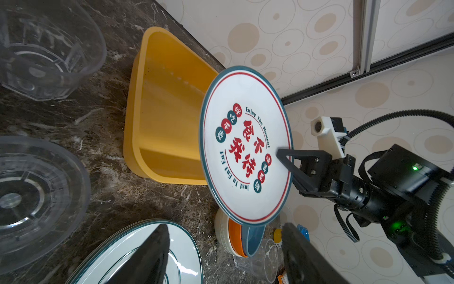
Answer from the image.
Question: If a vertical line through the gripper splits the frame and I delete the piece lacking the marble, is it the right or left piece that gets deleted?
Answer: right

Question: A card covers exactly one half of the image, left or right. Which half must it be if the marble is showing?
Answer: right

